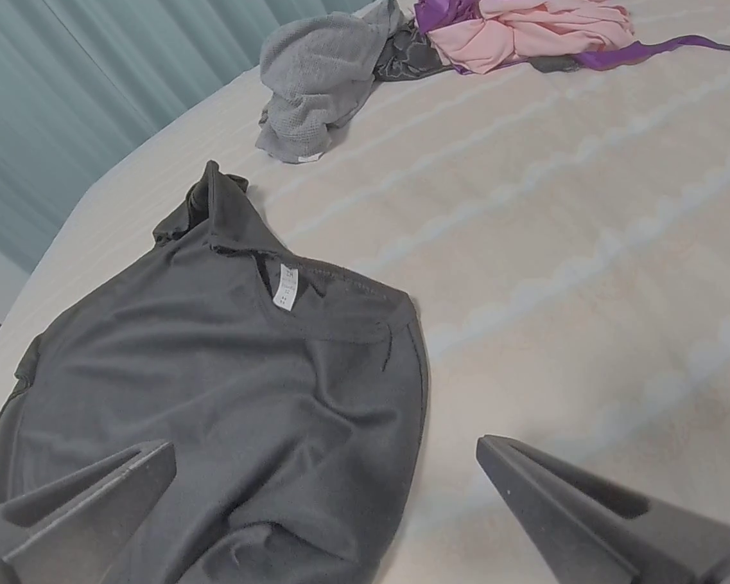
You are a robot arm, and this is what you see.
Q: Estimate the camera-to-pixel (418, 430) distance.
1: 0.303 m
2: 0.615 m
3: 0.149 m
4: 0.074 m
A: 3
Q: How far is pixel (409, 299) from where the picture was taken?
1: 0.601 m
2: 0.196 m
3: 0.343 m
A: 2
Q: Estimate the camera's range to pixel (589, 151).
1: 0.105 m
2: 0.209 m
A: 2
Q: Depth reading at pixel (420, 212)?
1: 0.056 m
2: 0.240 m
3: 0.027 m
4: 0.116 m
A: 2
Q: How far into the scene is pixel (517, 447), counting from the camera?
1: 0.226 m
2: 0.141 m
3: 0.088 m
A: 3
